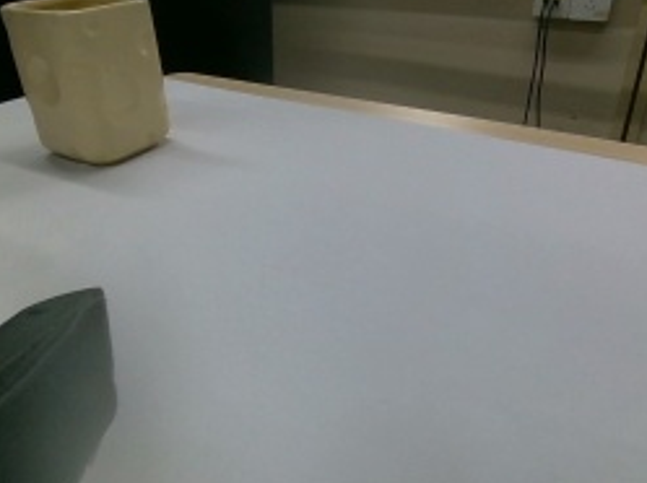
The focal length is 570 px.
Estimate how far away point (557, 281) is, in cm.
27.5
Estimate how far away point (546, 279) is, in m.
0.277
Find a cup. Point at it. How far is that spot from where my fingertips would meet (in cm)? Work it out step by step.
Where the fingertips would meet: pixel (378, 302), depth ~ 11.2 cm
Cup: pixel (84, 48), depth ~ 37.3 cm
Forward = object depth - fingertip depth = 37.3 - 11.2 = 26.1 cm
Right of the fingertips ~ -17.5 cm
Down from the fingertips ~ -15.4 cm
Total distance = sqrt(forward**2 + right**2 + down**2) = sqrt(26.1**2 + (-17.5)**2 + (-15.4)**2) = 35.0 cm
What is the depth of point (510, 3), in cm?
138.0
